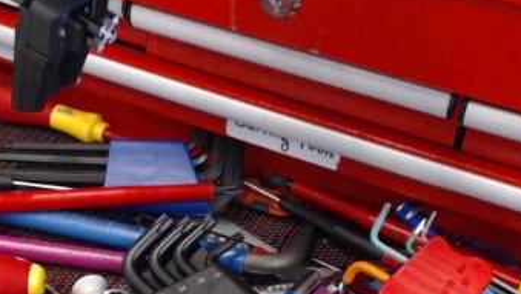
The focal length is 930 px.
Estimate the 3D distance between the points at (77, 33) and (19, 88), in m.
0.034
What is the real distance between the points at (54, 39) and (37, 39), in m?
0.006
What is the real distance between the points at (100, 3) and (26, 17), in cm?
2.4
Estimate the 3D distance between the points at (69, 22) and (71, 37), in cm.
0.6
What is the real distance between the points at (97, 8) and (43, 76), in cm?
3.2
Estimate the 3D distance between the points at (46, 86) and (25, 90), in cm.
0.9
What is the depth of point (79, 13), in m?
0.293
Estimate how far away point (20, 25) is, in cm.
29.5
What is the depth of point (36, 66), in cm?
30.4
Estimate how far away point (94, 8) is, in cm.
28.9
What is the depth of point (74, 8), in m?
0.293
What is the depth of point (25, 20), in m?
0.292
